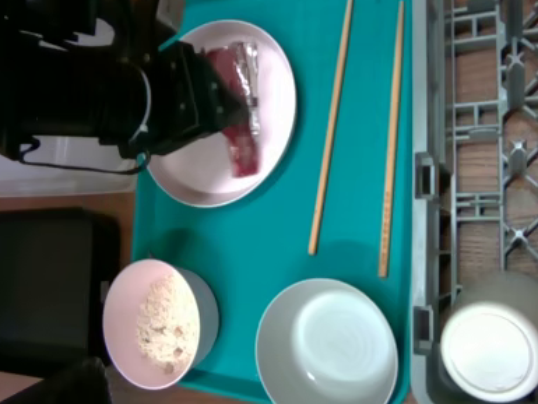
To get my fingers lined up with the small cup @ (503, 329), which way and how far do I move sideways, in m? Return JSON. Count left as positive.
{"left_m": -0.095}
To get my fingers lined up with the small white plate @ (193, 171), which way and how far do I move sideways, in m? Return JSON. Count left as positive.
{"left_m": 0.138}
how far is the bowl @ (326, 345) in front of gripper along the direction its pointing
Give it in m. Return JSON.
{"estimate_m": 0.241}
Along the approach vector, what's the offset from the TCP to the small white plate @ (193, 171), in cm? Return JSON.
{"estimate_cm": 37.3}
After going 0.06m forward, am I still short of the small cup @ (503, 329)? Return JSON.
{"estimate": true}
